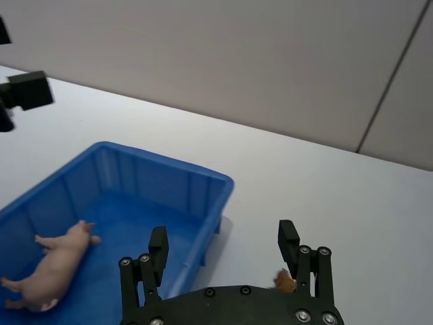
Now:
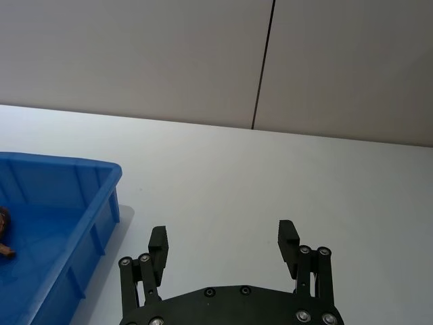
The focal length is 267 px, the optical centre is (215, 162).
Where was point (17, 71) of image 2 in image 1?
[138, 67]
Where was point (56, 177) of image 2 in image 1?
[170, 178]
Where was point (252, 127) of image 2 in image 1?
[358, 151]
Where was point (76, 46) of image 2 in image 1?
[194, 49]
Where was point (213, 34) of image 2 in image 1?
[336, 48]
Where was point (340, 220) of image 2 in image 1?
out of view
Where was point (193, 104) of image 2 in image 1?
[297, 118]
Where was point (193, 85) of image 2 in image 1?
[301, 99]
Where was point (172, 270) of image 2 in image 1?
hidden
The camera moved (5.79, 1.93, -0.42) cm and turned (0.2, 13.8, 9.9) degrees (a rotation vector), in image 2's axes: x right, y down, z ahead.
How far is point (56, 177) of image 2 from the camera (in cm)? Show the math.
Match in image 1: (170, 178)
Lens distortion: small
With the camera's turn undone = (170, 178) rotated by (-0.2, -13.8, -9.9) degrees = (104, 194)
Disparity in x = 104 - 56 = 48 px
Pixels from centre = 104 - 215 = -111 px
Depth = (focal length · move right - pixels from centre · move ahead) / disparity = (267 · 5.79 - (-111) · (-0.42)) / 48 = (1545.93 - 46.62) / 48 = 1499.31 / 48 = 31.2 cm
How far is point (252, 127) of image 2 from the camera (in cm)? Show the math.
Match in image 1: (358, 151)
Lens distortion: small
With the camera's turn undone = (358, 151) rotated by (-0.2, -13.8, -9.9) degrees = (280, 136)
Disparity in x = 280 - 252 = 28 px
Pixels from centre = 280 - 215 = 65 px
Depth = (focal length · move right - pixels from centre · move ahead) / disparity = (267 · 5.79 - 65 · (-0.42)) / 28 = (1545.93 - (-27.3)) / 28 = 1573.23 / 28 = 56.2 cm
